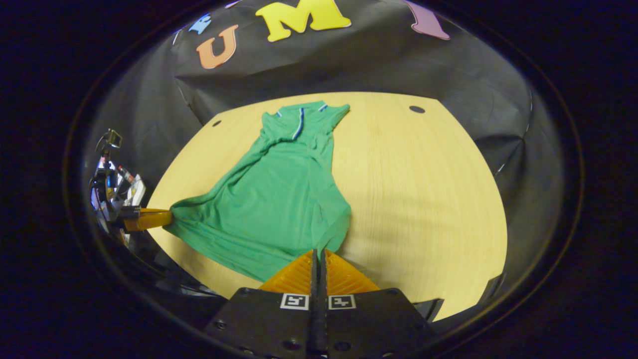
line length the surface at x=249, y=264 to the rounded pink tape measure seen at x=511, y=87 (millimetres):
Rounded pink tape measure not found
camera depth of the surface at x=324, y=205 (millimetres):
233
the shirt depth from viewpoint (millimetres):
272
